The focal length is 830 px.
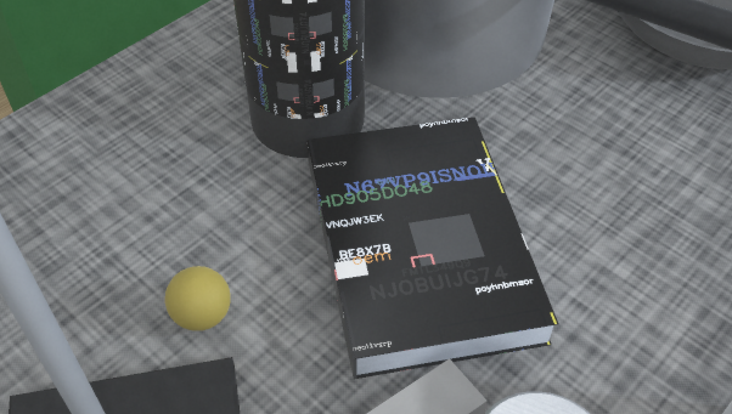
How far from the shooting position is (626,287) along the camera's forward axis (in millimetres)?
542

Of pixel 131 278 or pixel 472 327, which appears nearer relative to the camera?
pixel 472 327

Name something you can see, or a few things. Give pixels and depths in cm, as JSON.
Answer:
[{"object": "pot", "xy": [500, 6], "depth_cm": 60.1}, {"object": "ball", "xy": [197, 298], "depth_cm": 49.2}, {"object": "book", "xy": [424, 248], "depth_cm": 53.2}]

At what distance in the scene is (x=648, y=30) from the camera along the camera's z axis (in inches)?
25.50

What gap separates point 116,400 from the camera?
0.472 metres

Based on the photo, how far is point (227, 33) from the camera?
2.339ft

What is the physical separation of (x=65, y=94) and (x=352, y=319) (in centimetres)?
32.6

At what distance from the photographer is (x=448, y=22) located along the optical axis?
1.976 ft

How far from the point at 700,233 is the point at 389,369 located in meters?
0.241

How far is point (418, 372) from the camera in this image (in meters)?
0.501

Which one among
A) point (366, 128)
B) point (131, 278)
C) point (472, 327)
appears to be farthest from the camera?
point (366, 128)

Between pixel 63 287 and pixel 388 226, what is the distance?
21.6 cm

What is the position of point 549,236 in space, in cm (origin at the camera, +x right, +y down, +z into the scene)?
(12.6, 2.0, 57.0)

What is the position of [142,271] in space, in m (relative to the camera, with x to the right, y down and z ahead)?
(-0.148, 0.043, 0.550)

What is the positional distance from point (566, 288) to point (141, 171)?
31.2 cm

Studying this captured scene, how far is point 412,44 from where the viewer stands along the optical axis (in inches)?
24.49

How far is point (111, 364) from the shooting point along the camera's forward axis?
504 millimetres
